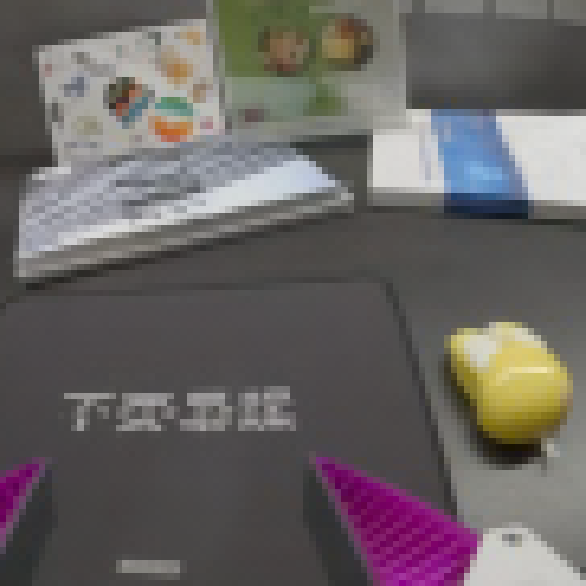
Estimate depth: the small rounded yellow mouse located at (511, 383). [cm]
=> It's about 29 cm away.
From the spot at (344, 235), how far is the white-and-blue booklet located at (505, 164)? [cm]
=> Roughly 20 cm in a straight line.
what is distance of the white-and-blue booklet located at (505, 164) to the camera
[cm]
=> 54 cm, roughly.
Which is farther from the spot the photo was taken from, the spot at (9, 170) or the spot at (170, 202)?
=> My answer is the spot at (9, 170).
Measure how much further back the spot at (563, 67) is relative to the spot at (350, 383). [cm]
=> 34 cm more distance.
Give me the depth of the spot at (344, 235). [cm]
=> The depth is 49 cm.
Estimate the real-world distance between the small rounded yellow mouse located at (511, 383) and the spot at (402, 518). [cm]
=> About 19 cm.
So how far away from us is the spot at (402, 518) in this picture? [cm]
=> The spot at (402, 518) sits about 12 cm away.
